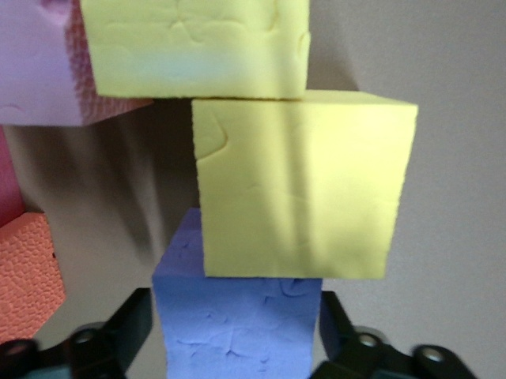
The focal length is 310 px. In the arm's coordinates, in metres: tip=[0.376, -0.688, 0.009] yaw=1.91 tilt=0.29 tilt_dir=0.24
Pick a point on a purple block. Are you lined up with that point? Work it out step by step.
Purple block: pixel (238, 324)
Going straight down, the gripper lands at: (236, 308)
Error right in the image: about 0.005 m
Error up in the image: about 0.029 m (measured parallel to the ground, though from here the point appears below the landing spot)
Image right, in the arm's axes = (cos(yaw), sin(yaw)) = (cos(1.91), sin(1.91)) = (-0.333, 0.943)
Image up, in the arm's axes = (-sin(yaw), cos(yaw)) = (-0.943, -0.333)
Move = error right * image right + error up * image up = 0.005 * (-0.333, 0.943) + 0.029 * (-0.943, -0.333) = (-0.029, -0.005) m
Target = tip + move = (0.376, -0.688) + (-0.029, -0.005) = (0.347, -0.693) m
Length of the move = sqrt((-0.029)^2 + (-0.005)^2) = 0.029 m
Lined up (within 0.02 m)? 0.029 >= 0.02, so no
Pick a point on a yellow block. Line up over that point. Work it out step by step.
Yellow block: pixel (300, 190)
Going straight down, the gripper lands at: (236, 308)
Error right in the image: about 0.026 m
Error up in the image: about 0.084 m
Image right, in the arm's axes = (cos(yaw), sin(yaw)) = (cos(1.91), sin(1.91)) = (-0.333, 0.943)
Image up, in the arm's axes = (-sin(yaw), cos(yaw)) = (-0.943, -0.333)
Move = error right * image right + error up * image up = 0.026 * (-0.333, 0.943) + 0.084 * (-0.943, -0.333) = (-0.088, -0.003) m
Target = tip + move = (0.376, -0.688) + (-0.088, -0.003) = (0.288, -0.691) m
Length of the move = sqrt((-0.088)^2 + (-0.003)^2) = 0.088 m
Lined up before the move (within 0.02 m)? 0.088 >= 0.02, so no
